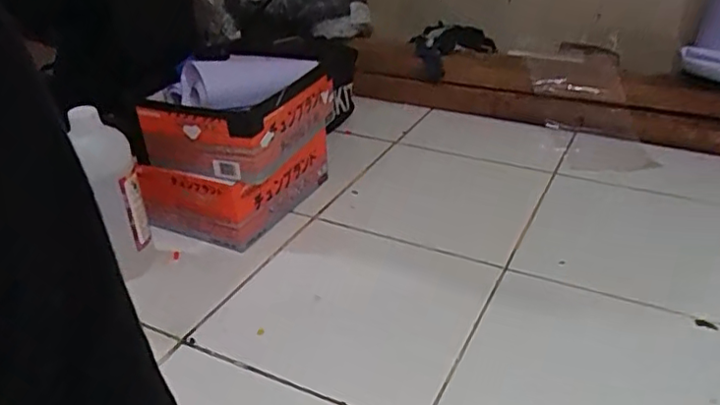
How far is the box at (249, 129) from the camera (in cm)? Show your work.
Opposite edges: (136, 108), (332, 108)
Physical size ≈ 29.4 cm
Apparent size = 332 - 136 = 196 px
Focal length ≈ 610 px
Depth = focal length · physical size / apparent size = 610 · 29.4 / 196 = 91.5 cm
